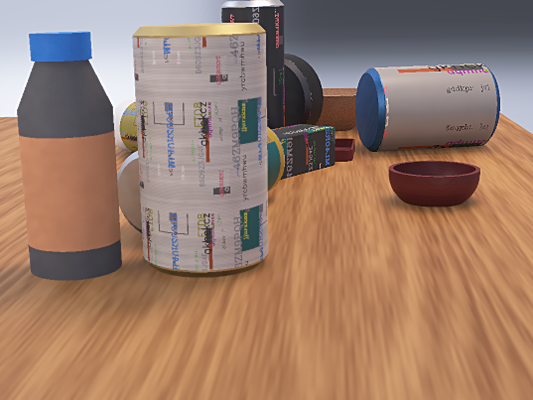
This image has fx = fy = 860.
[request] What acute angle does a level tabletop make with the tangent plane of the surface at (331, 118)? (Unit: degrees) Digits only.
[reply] 50
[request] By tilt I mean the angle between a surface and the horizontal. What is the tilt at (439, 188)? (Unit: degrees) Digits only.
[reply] 80
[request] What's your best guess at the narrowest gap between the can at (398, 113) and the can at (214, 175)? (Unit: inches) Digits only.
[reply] 11.8
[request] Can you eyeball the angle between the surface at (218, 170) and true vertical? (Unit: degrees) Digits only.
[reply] 0
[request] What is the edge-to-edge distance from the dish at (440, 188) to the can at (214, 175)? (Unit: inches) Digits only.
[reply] 5.4
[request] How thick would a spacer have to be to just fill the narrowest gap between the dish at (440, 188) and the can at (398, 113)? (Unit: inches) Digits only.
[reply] 5.4
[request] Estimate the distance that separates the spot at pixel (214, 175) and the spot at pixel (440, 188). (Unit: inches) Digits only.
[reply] 7.8
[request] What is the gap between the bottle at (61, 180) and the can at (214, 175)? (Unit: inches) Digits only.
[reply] 0.5
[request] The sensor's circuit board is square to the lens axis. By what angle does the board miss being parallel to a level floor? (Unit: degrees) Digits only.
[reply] 77
